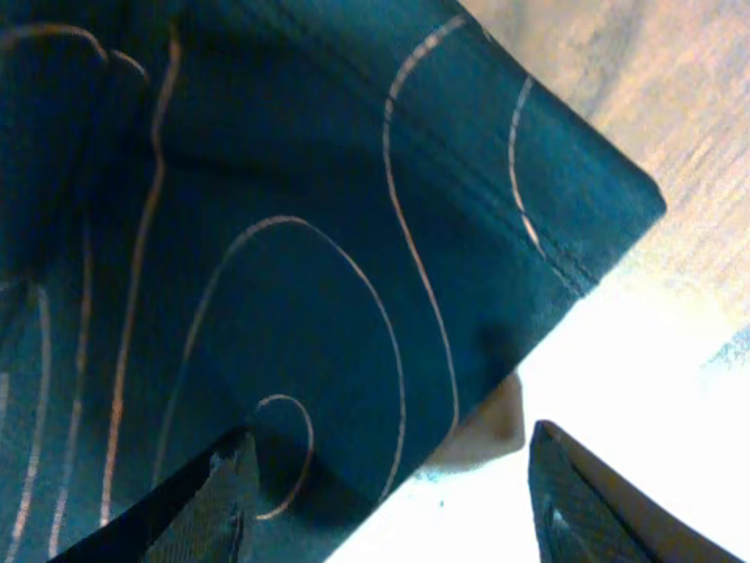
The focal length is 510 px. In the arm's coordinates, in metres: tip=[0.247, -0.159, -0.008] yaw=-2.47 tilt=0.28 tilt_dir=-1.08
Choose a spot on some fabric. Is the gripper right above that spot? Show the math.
Fabric: at (263, 213)
Going straight down, the gripper lands at: (387, 458)
Error right in the picture ~ -0.022 m
Error up in the picture ~ 0.047 m
Picture right, in the arm's axes = (cos(yaw), sin(yaw)) = (cos(-2.47), sin(-2.47)) = (-0.783, -0.622)
Picture up, in the arm's axes = (-sin(yaw), cos(yaw)) = (0.622, -0.783)
Move = error right * picture right + error up * picture up = -0.022 * (-0.783, -0.622) + 0.047 * (0.622, -0.783) = (0.046, -0.023) m
Goal = tip + move = (0.247, -0.159) + (0.046, -0.023) = (0.293, -0.182) m
Length of the move = sqrt(0.046**2 + (-0.023)**2) = 0.051 m
Lined up (within 0.02 m)? 0.051 >= 0.02, so no
